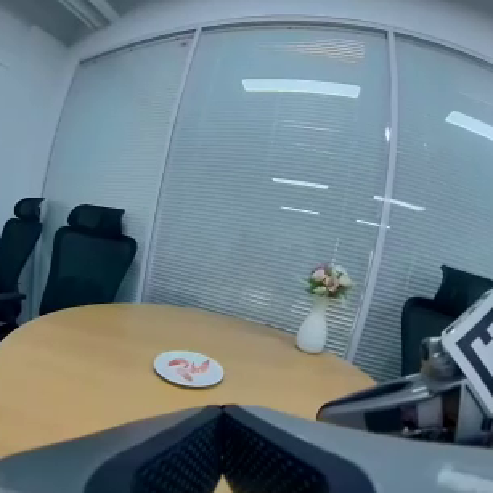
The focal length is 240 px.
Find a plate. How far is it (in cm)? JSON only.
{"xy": [171, 374], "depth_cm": 46.7}
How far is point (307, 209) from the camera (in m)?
0.979
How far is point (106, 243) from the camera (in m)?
1.219
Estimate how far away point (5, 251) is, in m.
1.372
